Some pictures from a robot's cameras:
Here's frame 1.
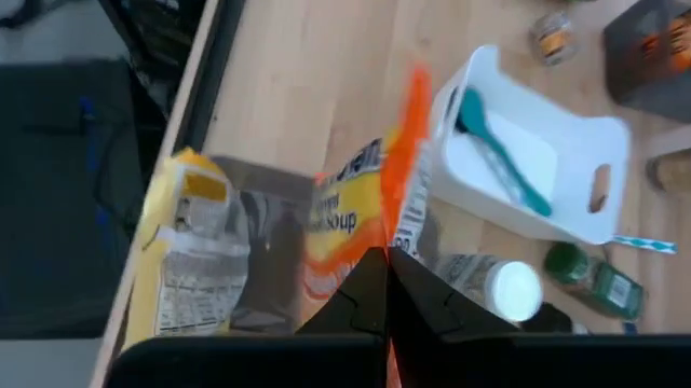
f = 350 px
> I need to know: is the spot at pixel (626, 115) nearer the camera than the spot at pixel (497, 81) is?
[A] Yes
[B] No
B
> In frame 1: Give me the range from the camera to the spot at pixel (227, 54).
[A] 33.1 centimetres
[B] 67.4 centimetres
A
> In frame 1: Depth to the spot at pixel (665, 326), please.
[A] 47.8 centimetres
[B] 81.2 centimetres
A
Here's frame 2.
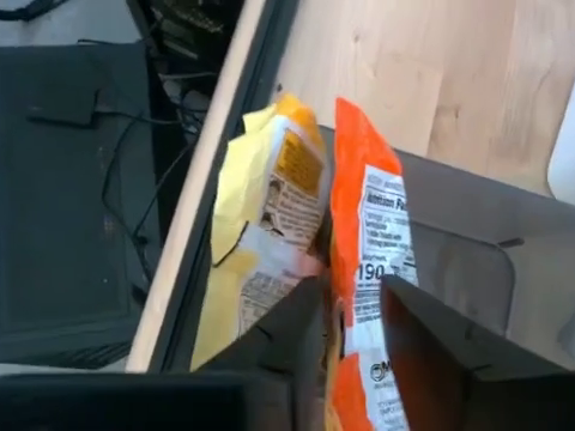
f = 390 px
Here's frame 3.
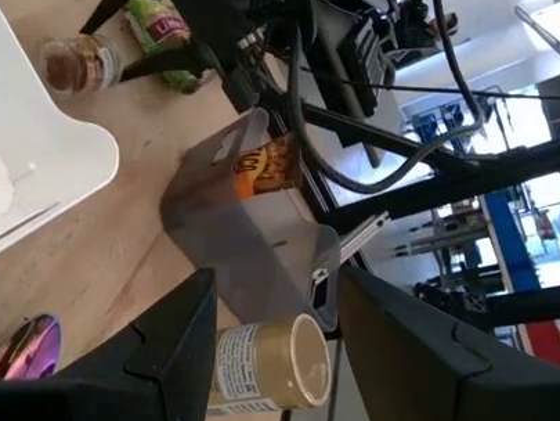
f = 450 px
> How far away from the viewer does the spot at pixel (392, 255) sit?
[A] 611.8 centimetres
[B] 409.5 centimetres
B
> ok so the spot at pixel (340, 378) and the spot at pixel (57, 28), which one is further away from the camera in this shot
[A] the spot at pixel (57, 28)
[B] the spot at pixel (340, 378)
B
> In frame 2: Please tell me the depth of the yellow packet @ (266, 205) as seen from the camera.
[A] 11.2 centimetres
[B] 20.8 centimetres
A
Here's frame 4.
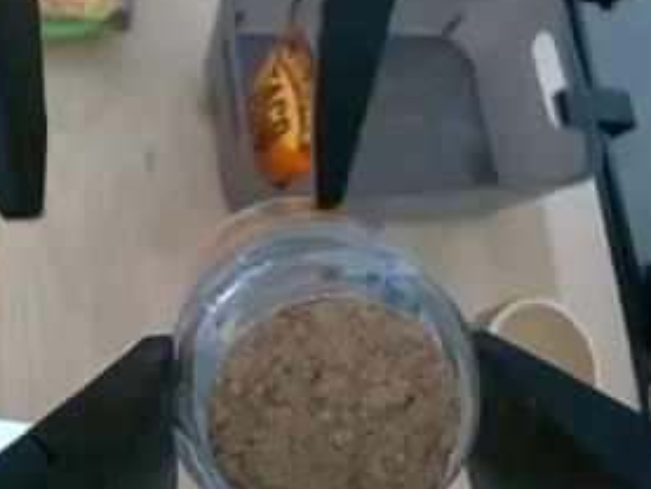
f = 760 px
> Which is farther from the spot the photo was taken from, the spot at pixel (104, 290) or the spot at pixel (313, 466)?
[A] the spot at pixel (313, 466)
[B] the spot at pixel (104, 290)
B
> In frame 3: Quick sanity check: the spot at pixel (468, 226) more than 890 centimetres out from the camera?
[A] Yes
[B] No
B
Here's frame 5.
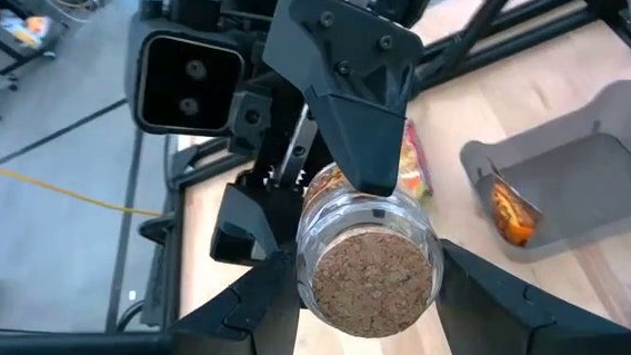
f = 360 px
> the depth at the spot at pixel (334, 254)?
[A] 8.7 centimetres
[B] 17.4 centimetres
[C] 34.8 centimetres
A
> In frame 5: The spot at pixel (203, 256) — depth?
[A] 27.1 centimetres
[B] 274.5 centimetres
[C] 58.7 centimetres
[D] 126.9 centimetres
C
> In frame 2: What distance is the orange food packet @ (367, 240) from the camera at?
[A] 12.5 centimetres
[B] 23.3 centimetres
A
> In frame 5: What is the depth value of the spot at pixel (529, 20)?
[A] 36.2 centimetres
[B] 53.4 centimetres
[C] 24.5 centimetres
B
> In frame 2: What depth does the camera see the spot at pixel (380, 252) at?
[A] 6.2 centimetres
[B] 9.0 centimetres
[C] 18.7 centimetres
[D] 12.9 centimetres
D
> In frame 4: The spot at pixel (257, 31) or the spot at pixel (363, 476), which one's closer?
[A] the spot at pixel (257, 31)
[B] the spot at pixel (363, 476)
B
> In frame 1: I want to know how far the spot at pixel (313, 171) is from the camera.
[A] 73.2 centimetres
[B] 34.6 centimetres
B
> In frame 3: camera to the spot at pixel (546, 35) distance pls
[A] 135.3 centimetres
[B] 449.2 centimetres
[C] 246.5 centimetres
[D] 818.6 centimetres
B
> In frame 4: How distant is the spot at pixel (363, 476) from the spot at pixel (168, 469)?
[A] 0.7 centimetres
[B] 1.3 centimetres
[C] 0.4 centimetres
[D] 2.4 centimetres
D
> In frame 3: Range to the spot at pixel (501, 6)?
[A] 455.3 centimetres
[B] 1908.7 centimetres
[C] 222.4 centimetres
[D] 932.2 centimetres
A
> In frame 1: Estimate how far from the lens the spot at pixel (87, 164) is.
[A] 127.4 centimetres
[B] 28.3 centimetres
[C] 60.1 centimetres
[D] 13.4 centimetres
C
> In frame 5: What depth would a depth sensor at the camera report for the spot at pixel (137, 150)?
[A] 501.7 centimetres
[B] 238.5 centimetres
B
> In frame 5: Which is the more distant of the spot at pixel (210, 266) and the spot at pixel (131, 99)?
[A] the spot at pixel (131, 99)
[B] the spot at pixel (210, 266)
B
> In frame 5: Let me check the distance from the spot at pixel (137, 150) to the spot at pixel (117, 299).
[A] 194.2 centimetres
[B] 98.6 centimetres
B
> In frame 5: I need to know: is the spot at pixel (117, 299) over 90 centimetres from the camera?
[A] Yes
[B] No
A
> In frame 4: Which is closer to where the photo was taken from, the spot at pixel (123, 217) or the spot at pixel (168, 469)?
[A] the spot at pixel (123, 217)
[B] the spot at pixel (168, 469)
B
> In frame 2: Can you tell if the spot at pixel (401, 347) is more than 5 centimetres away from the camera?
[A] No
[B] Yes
B
